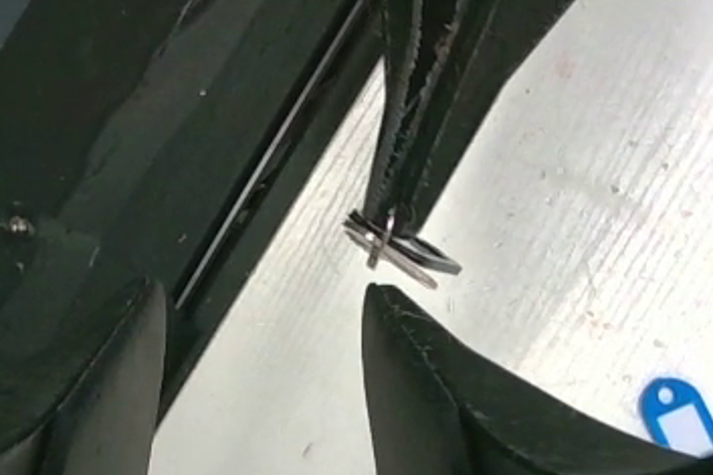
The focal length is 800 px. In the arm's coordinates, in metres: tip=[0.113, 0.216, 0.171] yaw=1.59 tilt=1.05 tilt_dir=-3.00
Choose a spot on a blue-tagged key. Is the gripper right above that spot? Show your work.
Blue-tagged key: at (677, 419)
Where the gripper would land: (349, 323)
Gap right in the image ≈ 0.120 m
Gap up in the image ≈ -0.034 m
Image right, in the arm's axes = (cos(yaw), sin(yaw)) = (cos(1.59), sin(1.59)) = (-0.019, 1.000)
Image up, in the arm's axes = (-sin(yaw), cos(yaw)) = (-1.000, -0.019)
Move = gap right × image right + gap up × image up = 0.120 × (-0.019, 1.000) + (-0.034) × (-1.000, -0.019) = (0.032, 0.121) m
Target = tip + move = (0.113, 0.216) + (0.032, 0.121) = (0.145, 0.337) m
Distance to move = √(0.032² + 0.121²) = 0.125 m
Lined up (within 0.02 m)? 0.125 ≥ 0.02, so no
